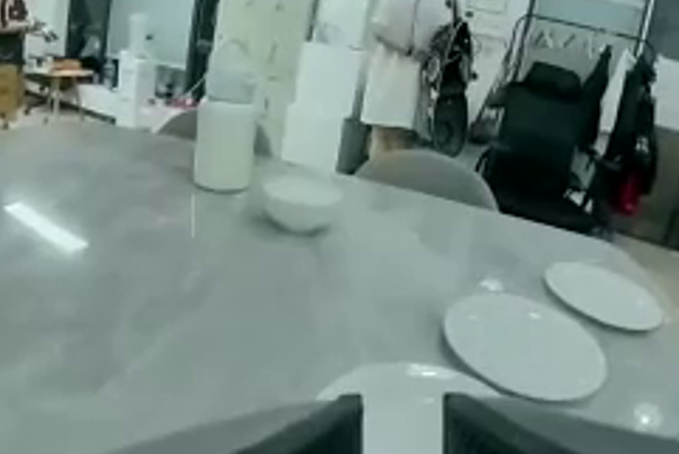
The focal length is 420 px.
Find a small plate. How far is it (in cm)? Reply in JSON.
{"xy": [522, 345], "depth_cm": 36.3}
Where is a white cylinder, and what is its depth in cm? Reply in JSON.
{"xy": [229, 125], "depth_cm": 54.8}
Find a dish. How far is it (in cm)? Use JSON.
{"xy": [404, 396], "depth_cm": 27.4}
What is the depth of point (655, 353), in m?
0.386
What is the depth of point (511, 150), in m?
2.259
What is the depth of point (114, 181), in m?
0.536
